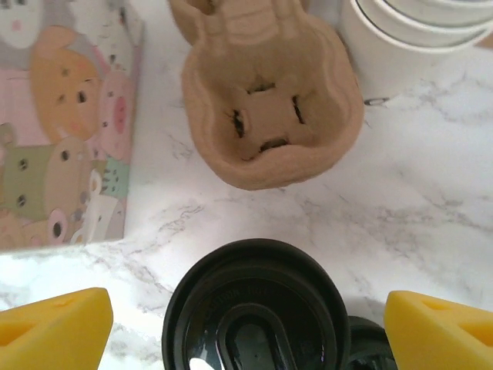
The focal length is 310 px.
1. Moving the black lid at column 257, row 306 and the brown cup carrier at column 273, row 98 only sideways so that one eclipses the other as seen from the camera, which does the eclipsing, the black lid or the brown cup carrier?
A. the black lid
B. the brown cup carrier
A
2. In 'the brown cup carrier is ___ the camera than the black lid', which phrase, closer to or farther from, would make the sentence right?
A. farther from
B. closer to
A
